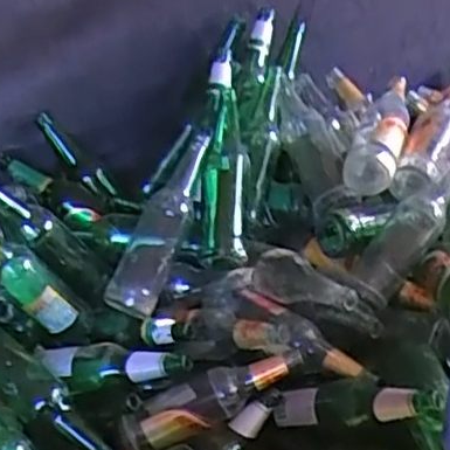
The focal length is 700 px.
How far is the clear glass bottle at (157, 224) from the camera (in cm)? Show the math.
Edges: (209, 133), (124, 313)
Physical size ≈ 27.5 cm
Size in pixels = sqrt((209 - 124)^2 + (313 - 133)^2) = 199 px
Depth = focal length * physical size / size in pixels = 700 * 27.5 / 199 = 96.7 cm
